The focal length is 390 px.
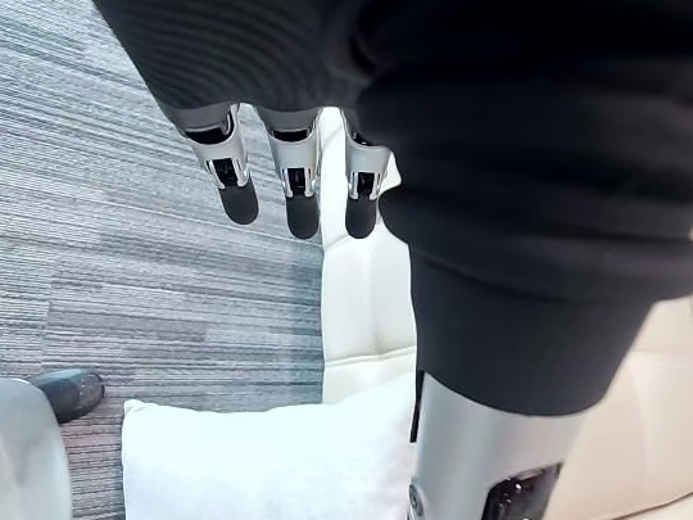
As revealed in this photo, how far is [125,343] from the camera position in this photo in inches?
23.35

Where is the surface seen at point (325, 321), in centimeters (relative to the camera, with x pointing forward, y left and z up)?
(70.8, 3.8, -11.3)

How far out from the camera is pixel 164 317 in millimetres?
627

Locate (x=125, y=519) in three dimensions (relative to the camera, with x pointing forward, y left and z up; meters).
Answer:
(0.517, 0.291, -0.343)

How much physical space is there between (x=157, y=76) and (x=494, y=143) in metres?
0.069

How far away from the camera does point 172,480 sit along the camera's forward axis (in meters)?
0.444

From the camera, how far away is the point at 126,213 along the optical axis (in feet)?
2.131

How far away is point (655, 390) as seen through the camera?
1.479ft

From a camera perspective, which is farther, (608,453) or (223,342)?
(223,342)

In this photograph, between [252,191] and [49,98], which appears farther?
[49,98]

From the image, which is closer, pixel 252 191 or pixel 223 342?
pixel 252 191

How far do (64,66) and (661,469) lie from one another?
1.023 meters

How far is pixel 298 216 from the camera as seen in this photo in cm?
19.1

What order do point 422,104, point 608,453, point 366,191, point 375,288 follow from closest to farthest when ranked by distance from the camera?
point 422,104, point 366,191, point 608,453, point 375,288

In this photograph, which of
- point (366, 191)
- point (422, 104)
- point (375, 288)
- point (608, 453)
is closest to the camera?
point (422, 104)

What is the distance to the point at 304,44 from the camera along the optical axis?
65 mm

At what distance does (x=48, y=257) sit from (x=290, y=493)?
485 mm

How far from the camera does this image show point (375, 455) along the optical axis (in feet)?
1.138

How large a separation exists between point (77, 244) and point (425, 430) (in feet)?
2.222

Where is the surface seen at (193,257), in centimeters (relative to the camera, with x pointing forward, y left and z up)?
(67.0, 25.3, 0.3)

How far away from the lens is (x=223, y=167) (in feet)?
0.494

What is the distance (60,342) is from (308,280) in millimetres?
373

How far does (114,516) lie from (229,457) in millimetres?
238
